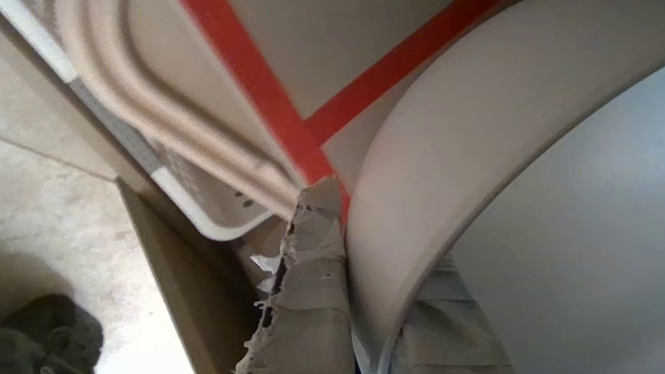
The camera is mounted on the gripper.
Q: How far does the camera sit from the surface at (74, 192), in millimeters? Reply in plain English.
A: The surface at (74, 192) appears at a camera distance of 625 mm.
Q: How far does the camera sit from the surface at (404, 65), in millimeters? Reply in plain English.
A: The surface at (404, 65) appears at a camera distance of 148 mm.
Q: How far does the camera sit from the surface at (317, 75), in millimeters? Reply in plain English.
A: The surface at (317, 75) appears at a camera distance of 141 mm.
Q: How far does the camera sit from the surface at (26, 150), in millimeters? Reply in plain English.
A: The surface at (26, 150) appears at a camera distance of 580 mm.
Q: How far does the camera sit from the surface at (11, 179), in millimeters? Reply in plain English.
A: The surface at (11, 179) appears at a camera distance of 584 mm.
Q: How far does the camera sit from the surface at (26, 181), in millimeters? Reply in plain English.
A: The surface at (26, 181) appears at a camera distance of 594 mm.
